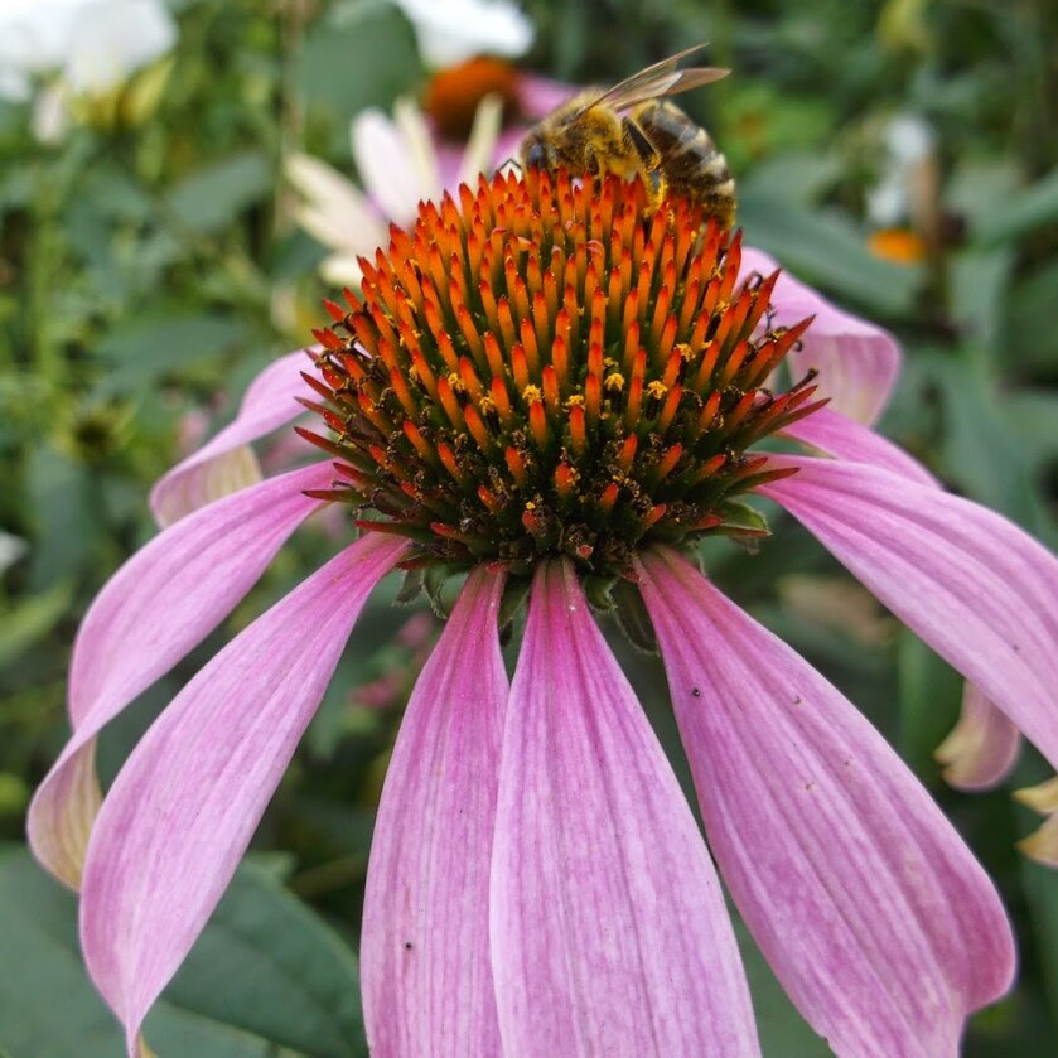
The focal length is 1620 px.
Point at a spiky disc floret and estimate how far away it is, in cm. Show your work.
Position in the image: (550, 376)
Endpoints: (314, 402), (791, 348)
Size in the image = √((791 − 314)² + (402 − 348)²) = 480 px
Actual size ≈ 3.2 cm
Distance from the camera = focal length × actual size ÷ size in the image = 1620 × 3.2 ÷ 480 = 10.8 cm
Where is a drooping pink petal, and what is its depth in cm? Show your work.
Position in the image: (156, 636)
Endpoints: (27, 832), (318, 463)
Size in the image = √((318 − 27)² + (832 − 463)²) = 470 px
Actual size ≈ 3.1 cm
Distance from the camera = focal length × actual size ÷ size in the image = 1620 × 3.1 ÷ 470 = 10.7 cm
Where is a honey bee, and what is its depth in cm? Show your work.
Position in the image: (639, 138)
Endpoints: (539, 122), (724, 158)
Size in the image = √((724 − 539)² + (158 − 122)²) = 188 px
Actual size ≈ 1.4 cm
Distance from the camera = focal length × actual size ÷ size in the image = 1620 × 1.4 ÷ 188 = 12.1 cm
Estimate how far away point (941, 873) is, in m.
0.090
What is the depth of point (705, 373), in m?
0.108
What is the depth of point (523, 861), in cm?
8.9
